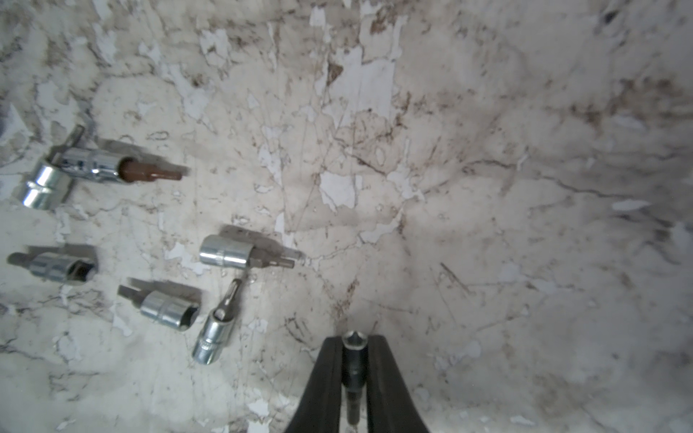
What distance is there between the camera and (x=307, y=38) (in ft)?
0.28

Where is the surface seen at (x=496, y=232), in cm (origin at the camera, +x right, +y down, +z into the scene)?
(5.4, 0.6, 8.8)

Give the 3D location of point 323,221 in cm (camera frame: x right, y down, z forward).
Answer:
(-0.9, 0.2, 9.3)

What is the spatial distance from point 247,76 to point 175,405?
0.14 metres

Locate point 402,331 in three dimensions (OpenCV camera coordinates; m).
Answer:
(0.022, 0.043, 0.096)

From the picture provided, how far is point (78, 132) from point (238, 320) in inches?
3.52

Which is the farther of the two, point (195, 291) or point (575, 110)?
point (195, 291)

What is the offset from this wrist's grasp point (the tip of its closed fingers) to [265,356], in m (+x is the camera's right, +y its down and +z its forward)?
(-0.036, 0.005, 0.007)

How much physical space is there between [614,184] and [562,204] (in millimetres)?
17

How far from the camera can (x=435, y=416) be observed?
0.10m

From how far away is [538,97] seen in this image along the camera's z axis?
81 millimetres

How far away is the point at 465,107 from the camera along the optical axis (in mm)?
83

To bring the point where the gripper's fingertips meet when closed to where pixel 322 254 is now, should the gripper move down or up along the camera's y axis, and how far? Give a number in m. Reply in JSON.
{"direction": "up", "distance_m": 0.036}

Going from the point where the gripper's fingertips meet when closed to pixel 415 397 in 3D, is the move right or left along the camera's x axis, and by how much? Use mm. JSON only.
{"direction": "right", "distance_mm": 27}

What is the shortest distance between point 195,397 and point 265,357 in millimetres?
39

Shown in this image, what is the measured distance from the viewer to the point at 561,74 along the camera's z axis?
8.0cm

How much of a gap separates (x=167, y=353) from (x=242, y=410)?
0.04 m

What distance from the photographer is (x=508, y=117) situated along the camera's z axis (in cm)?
8.3

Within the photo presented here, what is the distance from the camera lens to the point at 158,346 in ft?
0.35

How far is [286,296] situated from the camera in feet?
0.32

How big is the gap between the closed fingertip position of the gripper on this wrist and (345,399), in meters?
0.02

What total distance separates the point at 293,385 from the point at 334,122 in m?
0.10

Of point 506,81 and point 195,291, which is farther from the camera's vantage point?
point 195,291

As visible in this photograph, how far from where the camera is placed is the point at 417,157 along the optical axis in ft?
0.28
